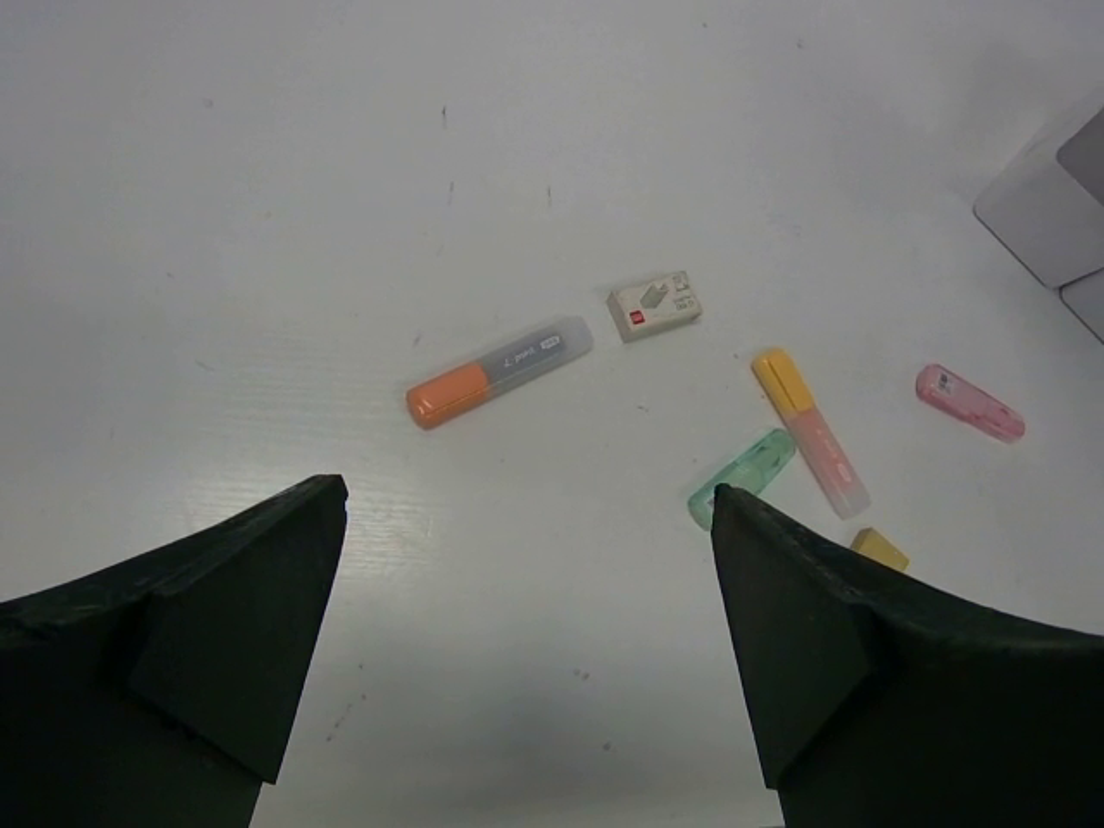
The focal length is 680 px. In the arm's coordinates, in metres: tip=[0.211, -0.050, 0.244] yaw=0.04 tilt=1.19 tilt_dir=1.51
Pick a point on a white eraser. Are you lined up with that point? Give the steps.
White eraser: pixel (646, 309)
Going straight down, the gripper lands at: (436, 570)
Gap right in the image: about 0.120 m
Gap up in the image: about 0.161 m
Image right, in the arm's axes = (cos(yaw), sin(yaw)) = (cos(0.04), sin(0.04)) = (0.999, 0.040)
Image up, in the arm's axes = (-sin(yaw), cos(yaw)) = (-0.040, 0.999)
Move = gap right * image right + gap up * image up = 0.120 * (0.999, 0.040) + 0.161 * (-0.040, 0.999) = (0.113, 0.166) m
Target = tip + move = (0.211, -0.050) + (0.113, 0.166) = (0.324, 0.116) m
Distance to move = sqrt(0.113^2 + 0.166^2) = 0.201 m
Lined up (within 0.02 m)? 0.201 >= 0.02, so no
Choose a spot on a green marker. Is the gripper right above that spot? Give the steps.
Green marker: pixel (752, 470)
Going straight down, the gripper lands at: (436, 570)
Gap right in the image: about 0.188 m
Gap up in the image: about 0.064 m
Image right, in the arm's axes = (cos(yaw), sin(yaw)) = (cos(0.04), sin(0.04)) = (0.999, 0.040)
Image up, in the arm's axes = (-sin(yaw), cos(yaw)) = (-0.040, 0.999)
Move = gap right * image right + gap up * image up = 0.188 * (0.999, 0.040) + 0.064 * (-0.040, 0.999) = (0.185, 0.071) m
Target = tip + move = (0.211, -0.050) + (0.185, 0.071) = (0.396, 0.021) m
Distance to move = sqrt(0.185^2 + 0.071^2) = 0.198 m
Lined up (within 0.02 m)? 0.198 >= 0.02, so no
